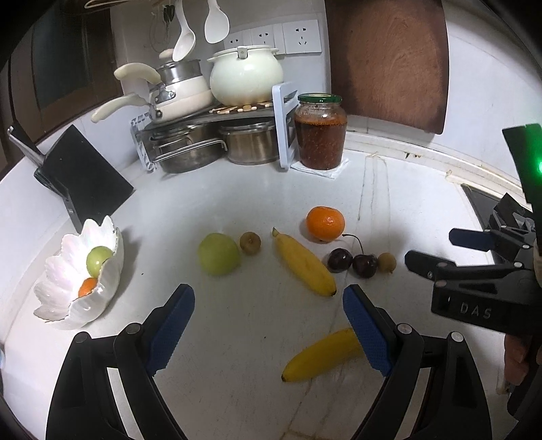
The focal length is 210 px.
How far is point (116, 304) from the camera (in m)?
0.209
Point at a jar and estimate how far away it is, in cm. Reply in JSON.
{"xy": [320, 116], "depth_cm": 31.4}
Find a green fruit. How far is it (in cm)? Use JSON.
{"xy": [219, 254], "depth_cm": 21.4}
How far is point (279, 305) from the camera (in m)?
0.200
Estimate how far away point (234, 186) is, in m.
0.379
